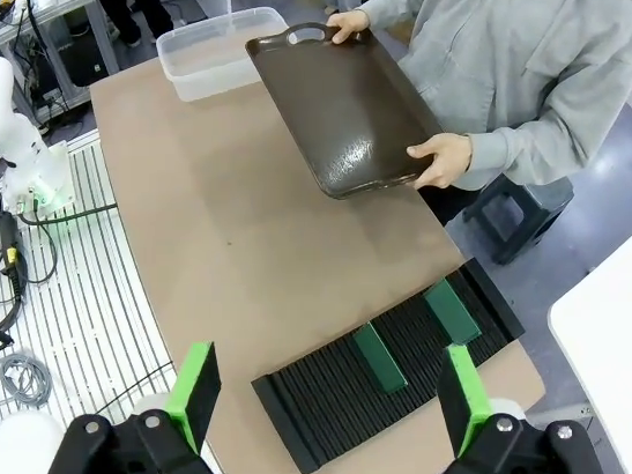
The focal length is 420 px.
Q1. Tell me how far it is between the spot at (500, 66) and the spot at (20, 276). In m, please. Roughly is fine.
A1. Roughly 1.16 m

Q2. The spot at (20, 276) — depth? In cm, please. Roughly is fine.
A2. Roughly 85 cm

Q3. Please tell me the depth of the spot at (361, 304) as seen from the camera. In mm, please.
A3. Roughly 757 mm

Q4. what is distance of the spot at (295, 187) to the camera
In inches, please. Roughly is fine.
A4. Roughly 34 in

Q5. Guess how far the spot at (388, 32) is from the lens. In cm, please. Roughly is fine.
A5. Roughly 240 cm

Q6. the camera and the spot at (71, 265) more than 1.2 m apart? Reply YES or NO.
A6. NO

